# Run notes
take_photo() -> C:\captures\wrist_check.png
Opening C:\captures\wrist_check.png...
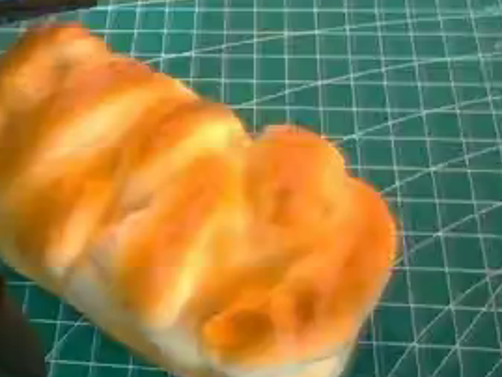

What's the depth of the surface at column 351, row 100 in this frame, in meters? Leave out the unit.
0.219
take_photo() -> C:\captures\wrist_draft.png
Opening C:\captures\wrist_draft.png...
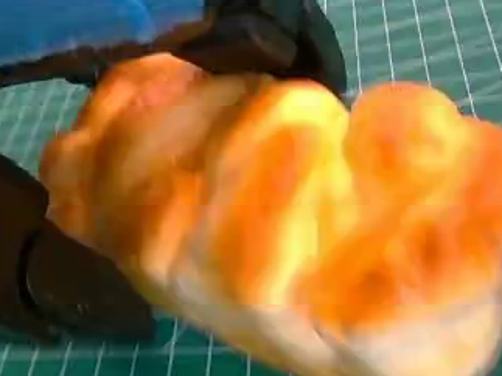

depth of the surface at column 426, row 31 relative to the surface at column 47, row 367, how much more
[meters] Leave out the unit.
0.037
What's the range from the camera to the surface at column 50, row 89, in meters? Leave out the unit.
0.230
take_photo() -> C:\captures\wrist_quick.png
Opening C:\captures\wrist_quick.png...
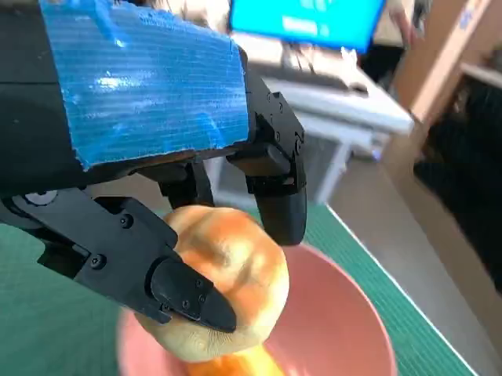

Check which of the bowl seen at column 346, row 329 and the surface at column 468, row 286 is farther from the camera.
surface at column 468, row 286
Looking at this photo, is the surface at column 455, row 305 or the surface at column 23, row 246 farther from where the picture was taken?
surface at column 455, row 305
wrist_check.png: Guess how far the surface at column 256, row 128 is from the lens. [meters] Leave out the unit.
0.214
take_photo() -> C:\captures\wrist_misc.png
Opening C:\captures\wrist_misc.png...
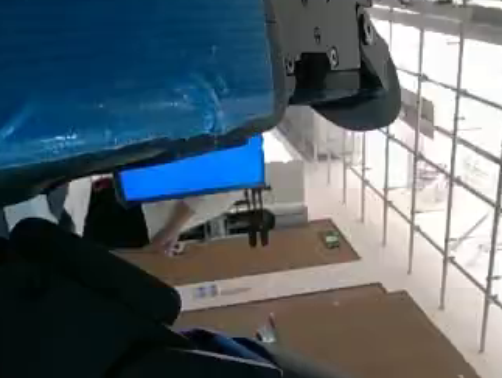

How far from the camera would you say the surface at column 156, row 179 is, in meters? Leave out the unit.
1.492
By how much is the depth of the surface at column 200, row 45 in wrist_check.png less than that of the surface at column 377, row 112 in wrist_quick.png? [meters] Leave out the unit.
0.837
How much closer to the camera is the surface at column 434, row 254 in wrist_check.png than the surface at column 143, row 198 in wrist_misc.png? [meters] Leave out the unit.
1.305
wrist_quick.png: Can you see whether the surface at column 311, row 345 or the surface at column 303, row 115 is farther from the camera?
surface at column 303, row 115
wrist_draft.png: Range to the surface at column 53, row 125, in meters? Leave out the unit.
0.214
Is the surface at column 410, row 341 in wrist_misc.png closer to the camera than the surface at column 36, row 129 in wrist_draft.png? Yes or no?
no
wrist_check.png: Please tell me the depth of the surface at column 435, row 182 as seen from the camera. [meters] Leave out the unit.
0.206
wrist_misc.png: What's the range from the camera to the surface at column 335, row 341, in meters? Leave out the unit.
3.384
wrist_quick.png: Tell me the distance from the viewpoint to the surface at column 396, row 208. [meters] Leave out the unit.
2.134
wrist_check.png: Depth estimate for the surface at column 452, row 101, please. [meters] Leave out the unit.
0.219
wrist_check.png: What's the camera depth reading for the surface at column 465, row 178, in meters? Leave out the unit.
0.207
